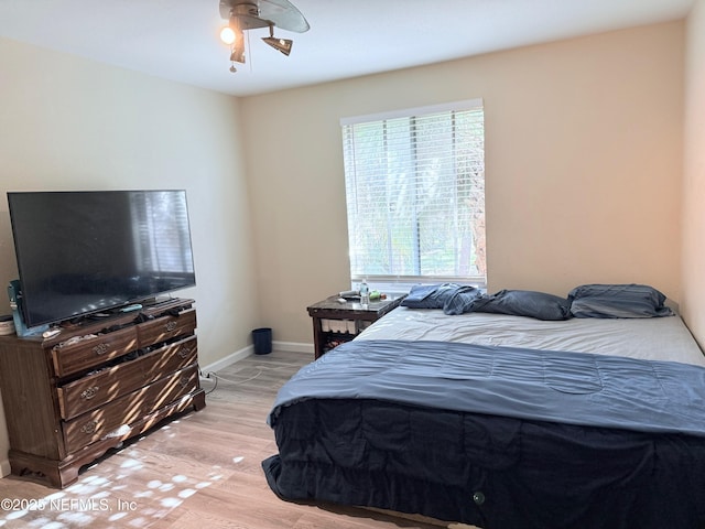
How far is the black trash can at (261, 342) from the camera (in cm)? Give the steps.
Edge pixels: (262, 327), (261, 355)
Actual span ≈ 28.0 cm
Apparent span = √((262 - 261)² + (355 - 327)²) = 28 px
Focal length ≈ 460 px
Depth = focal length · actual span / apparent span = 460 · 28.0 / 28 = 460.0 cm
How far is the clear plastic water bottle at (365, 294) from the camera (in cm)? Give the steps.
Edge pixels: (364, 278), (365, 306)
Actual span ≈ 22.7 cm
Apparent span = √((365 - 364)² + (306 - 278)²) = 28 px
Depth = focal length · actual span / apparent span = 460 · 22.7 / 28 = 372.9 cm
